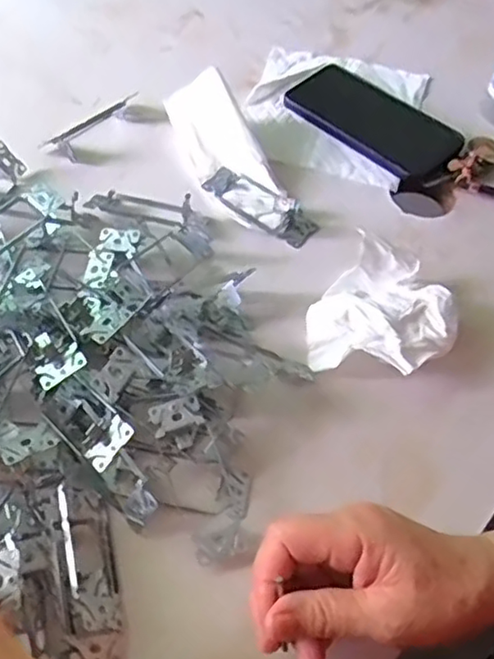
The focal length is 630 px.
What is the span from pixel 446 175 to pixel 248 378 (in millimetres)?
286

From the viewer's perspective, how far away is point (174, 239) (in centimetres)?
51.7

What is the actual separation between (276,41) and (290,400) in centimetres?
43.0

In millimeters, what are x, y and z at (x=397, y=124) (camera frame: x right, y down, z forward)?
(141, -191, 625)

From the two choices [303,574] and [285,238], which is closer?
[303,574]

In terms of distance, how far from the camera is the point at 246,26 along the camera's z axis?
0.712m

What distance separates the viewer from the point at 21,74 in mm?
638

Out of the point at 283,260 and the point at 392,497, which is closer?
the point at 392,497

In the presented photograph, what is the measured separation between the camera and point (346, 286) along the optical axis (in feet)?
1.658

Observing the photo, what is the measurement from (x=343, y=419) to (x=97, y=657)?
0.222m

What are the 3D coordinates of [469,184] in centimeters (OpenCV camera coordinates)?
(18.8, -12.2, 56.1)

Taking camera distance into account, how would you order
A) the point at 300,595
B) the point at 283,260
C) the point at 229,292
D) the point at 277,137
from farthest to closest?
the point at 277,137 → the point at 283,260 → the point at 229,292 → the point at 300,595

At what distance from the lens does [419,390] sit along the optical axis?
46.8cm

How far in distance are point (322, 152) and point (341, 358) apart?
232mm

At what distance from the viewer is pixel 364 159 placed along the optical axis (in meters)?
0.585

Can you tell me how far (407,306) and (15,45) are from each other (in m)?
0.491

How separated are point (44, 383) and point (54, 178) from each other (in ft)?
0.806

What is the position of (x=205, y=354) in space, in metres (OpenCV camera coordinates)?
(-0.028, 0.017, 0.426)

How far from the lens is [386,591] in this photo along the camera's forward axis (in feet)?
1.044

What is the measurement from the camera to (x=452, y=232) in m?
0.538

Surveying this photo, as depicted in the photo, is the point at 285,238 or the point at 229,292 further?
the point at 285,238

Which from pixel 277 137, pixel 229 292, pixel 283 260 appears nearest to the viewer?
pixel 229 292

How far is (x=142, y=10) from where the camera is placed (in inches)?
28.24
